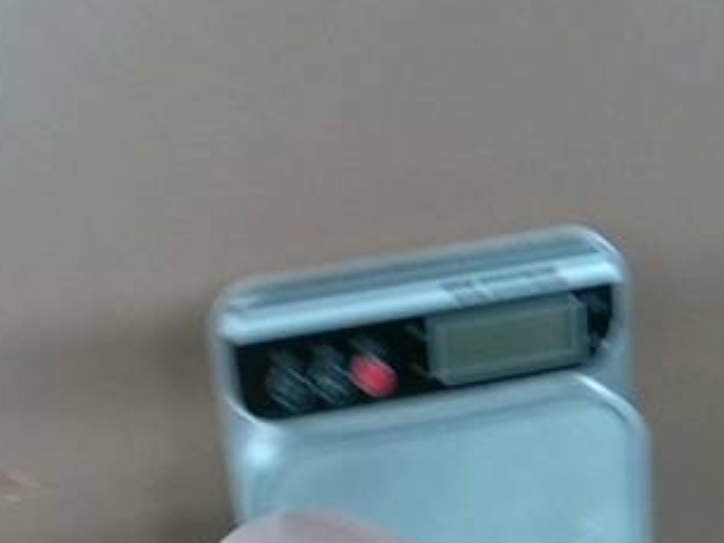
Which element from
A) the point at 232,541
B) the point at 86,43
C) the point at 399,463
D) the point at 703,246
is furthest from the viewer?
the point at 703,246

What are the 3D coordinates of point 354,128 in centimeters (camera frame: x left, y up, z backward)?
(0.4, 4.9, -33.2)

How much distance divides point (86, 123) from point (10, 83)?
2.7 cm

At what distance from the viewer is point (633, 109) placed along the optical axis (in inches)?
14.14

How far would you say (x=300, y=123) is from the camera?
32.6cm

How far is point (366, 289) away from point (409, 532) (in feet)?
0.290

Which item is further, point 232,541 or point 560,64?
point 560,64

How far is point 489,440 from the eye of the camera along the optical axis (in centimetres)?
33.2

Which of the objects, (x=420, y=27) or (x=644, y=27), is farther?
(x=644, y=27)

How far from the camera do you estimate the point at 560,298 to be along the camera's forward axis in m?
0.340

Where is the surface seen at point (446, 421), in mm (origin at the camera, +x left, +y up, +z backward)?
(-29, -53, -328)

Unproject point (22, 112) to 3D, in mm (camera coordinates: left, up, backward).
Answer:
(113, 53, -300)

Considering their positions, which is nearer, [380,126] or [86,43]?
[86,43]

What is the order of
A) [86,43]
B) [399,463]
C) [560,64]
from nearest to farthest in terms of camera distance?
[86,43] → [399,463] → [560,64]

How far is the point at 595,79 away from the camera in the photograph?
354 mm

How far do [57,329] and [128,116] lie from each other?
77mm

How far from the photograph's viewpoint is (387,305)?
0.323m

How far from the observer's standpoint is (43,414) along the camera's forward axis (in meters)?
0.313

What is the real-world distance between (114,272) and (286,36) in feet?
0.325

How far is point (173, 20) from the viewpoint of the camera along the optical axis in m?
0.310

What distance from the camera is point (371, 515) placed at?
1.054ft

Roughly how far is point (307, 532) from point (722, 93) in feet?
0.832
